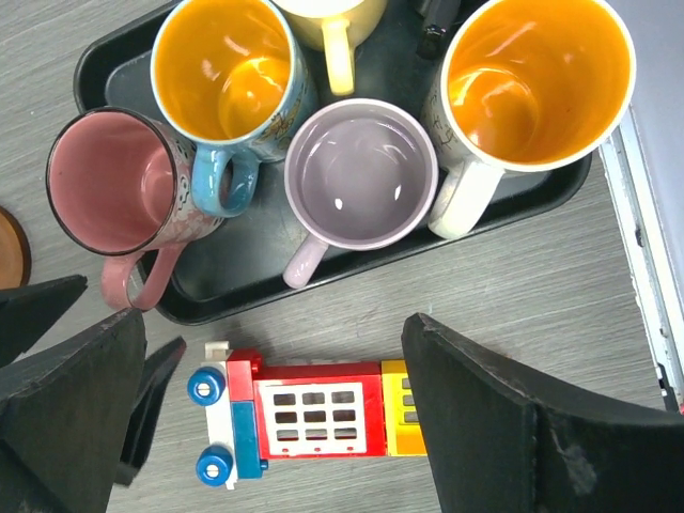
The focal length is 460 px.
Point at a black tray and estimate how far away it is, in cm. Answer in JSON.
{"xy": [226, 280], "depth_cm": 39.0}
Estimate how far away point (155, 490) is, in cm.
43.0
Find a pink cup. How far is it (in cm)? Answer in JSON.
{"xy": [119, 168], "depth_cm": 33.6}
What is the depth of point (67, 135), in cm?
27.6
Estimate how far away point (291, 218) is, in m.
0.374
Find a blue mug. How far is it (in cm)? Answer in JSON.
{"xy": [232, 80], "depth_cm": 36.2}
